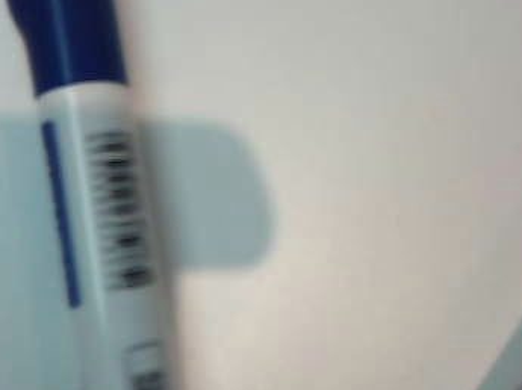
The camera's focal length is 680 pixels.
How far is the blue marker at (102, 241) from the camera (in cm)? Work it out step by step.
Real size ~ 1.4 cm
Opposite edges: (60, 250), (149, 233)
Apparent size = sqrt((149 - 60)**2 + (250 - 233)**2) = 91 px
Depth = focal length * real size / apparent size = 680 * 1.4 / 91 = 10.5 cm
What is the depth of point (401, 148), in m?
0.12
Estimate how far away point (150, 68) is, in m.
0.12
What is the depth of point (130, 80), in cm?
11.6
